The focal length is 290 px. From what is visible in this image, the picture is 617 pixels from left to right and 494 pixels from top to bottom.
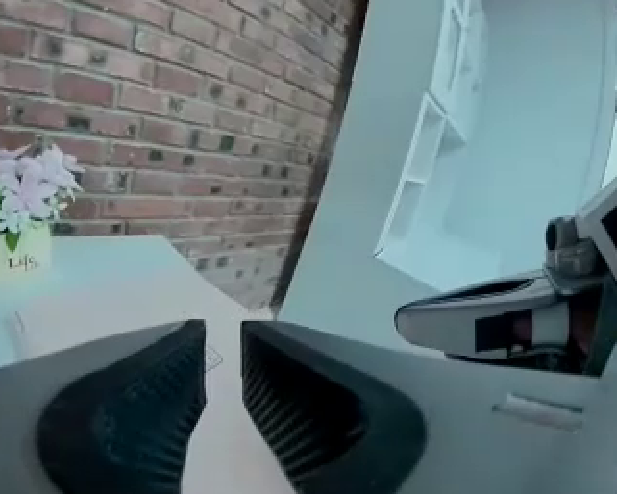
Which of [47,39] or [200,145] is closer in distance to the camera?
[47,39]

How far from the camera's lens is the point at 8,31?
0.204 meters

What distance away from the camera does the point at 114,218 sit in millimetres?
522

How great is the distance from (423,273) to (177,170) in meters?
0.763

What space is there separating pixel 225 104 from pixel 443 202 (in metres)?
1.481

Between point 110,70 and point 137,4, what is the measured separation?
0.139 metres

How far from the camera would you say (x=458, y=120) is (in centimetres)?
130.1

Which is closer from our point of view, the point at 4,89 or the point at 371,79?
the point at 4,89

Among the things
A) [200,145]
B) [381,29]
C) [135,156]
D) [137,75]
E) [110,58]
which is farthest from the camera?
[381,29]

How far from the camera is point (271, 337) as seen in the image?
0.366 feet

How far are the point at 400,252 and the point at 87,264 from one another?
928 mm

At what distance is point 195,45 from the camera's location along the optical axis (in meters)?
0.477

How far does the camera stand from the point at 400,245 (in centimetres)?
113.6

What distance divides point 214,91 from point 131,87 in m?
0.202

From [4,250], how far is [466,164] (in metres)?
2.083

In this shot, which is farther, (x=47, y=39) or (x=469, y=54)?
(x=469, y=54)

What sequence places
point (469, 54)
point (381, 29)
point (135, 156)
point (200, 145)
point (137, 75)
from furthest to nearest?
point (469, 54) > point (381, 29) > point (200, 145) > point (135, 156) > point (137, 75)

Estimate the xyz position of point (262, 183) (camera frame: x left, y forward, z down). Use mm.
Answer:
(132, 844, -186)

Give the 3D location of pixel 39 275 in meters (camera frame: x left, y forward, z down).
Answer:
(0.378, 0.311, 0.064)

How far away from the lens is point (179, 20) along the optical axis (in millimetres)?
423

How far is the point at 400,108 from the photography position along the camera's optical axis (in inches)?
32.19

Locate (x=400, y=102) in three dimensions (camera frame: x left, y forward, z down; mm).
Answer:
(-293, 815, -409)

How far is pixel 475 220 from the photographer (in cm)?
180.2
